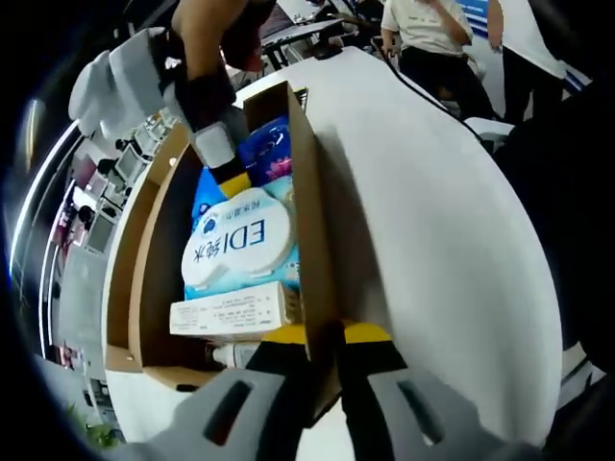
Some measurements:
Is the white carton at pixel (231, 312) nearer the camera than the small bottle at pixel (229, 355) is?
Yes

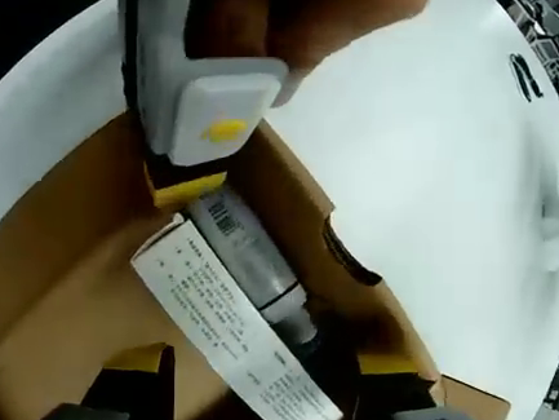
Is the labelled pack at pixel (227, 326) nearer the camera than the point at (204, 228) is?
Yes

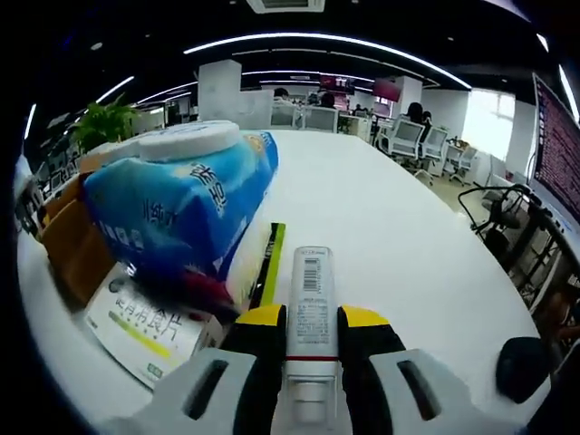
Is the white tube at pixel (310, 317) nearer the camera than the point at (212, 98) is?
Yes

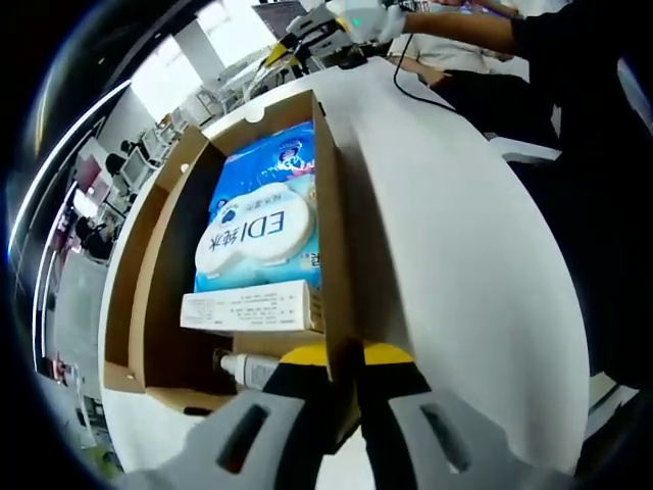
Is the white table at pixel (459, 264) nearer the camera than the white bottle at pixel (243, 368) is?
No

